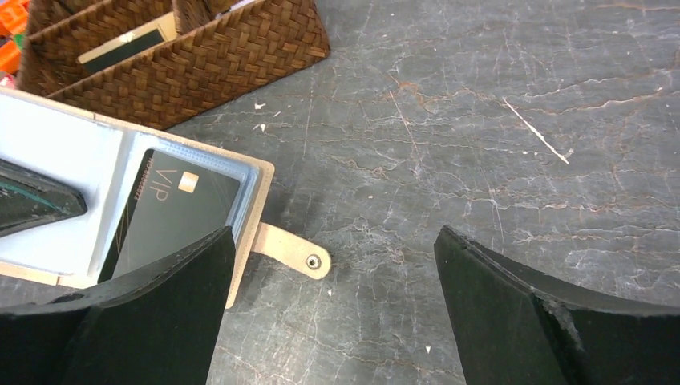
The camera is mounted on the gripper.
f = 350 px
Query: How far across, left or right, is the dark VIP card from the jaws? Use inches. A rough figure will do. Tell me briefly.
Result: Should be 3 inches left.
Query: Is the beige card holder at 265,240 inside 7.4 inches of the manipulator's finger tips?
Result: yes
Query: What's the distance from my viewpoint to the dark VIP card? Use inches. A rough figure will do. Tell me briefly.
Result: 8 inches.
